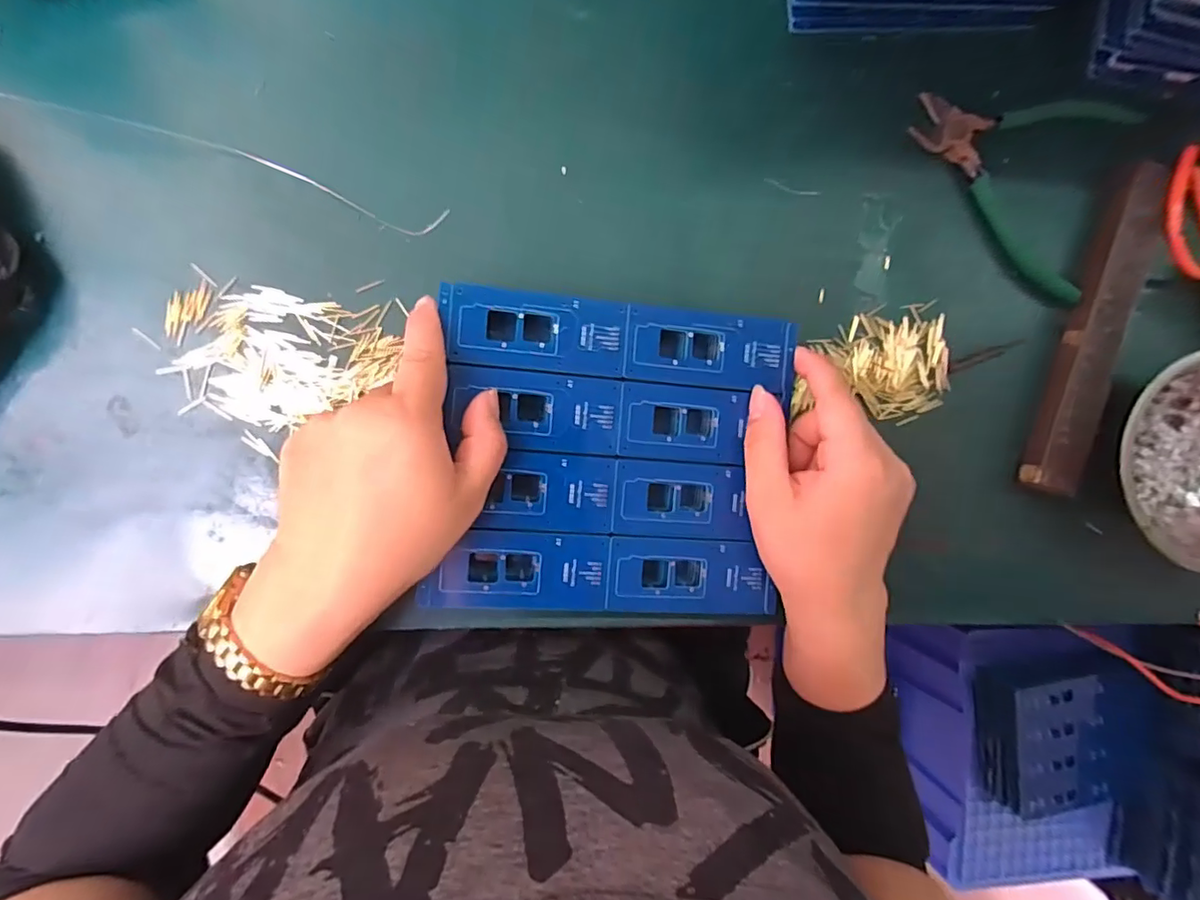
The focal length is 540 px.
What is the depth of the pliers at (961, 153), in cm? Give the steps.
Edges: (921, 93), (1073, 305)
Real span across the line of sight ≈ 15.5 cm
Apparent span = √((1073 - 921)² + (305 - 93)²) = 261 px
Depth = focal length · real span / apparent span = 540 · 15.5 / 261 = 32.1 cm
